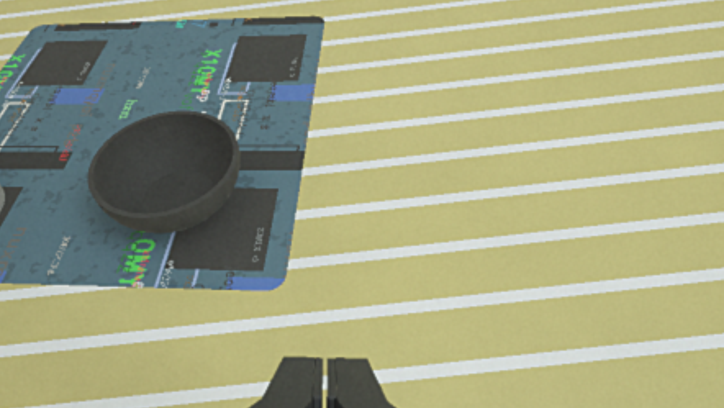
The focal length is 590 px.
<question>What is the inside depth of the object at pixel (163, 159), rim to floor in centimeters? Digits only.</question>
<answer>3</answer>
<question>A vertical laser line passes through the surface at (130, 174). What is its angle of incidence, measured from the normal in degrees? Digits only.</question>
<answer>52</answer>
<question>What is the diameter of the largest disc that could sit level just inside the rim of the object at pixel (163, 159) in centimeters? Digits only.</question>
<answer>8</answer>
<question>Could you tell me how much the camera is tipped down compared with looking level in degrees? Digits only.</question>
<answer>49</answer>
